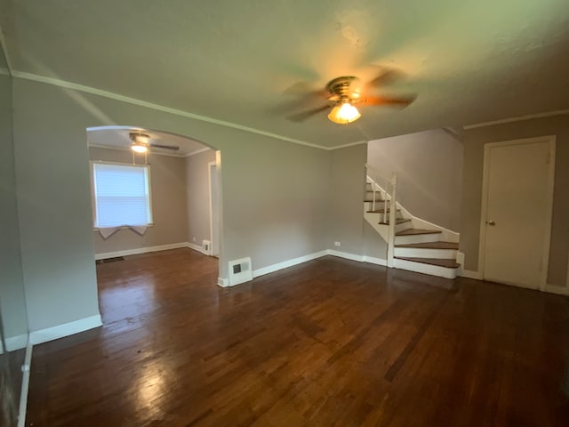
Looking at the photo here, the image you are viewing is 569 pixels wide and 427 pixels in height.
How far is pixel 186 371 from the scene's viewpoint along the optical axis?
73.3 inches

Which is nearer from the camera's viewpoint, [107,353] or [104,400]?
[104,400]

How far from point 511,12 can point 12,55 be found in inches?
136

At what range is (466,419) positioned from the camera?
1457 mm

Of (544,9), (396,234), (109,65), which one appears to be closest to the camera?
(544,9)

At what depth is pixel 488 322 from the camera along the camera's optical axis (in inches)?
101

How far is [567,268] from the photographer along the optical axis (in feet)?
10.3

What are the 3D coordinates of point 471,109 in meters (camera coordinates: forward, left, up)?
(3.02, -2.40, 1.33)

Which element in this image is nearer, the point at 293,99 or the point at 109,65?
the point at 109,65

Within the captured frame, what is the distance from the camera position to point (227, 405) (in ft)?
5.13

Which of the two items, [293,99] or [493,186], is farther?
[493,186]

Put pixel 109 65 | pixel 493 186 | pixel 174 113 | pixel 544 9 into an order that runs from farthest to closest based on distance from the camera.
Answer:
pixel 493 186
pixel 174 113
pixel 109 65
pixel 544 9

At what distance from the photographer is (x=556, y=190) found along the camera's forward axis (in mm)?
3191

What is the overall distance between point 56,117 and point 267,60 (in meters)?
2.08

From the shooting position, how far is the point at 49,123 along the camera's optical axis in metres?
2.20

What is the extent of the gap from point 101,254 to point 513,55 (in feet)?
23.0

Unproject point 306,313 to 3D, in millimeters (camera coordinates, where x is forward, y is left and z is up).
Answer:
(2785, -258, -1186)

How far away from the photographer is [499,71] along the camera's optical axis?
6.75ft

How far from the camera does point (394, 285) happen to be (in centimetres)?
363

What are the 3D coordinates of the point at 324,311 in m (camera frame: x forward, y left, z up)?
(2.83, -0.48, -1.18)

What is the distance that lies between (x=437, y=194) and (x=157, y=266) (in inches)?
236

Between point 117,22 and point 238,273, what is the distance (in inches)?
123

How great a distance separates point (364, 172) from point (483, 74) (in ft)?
8.88
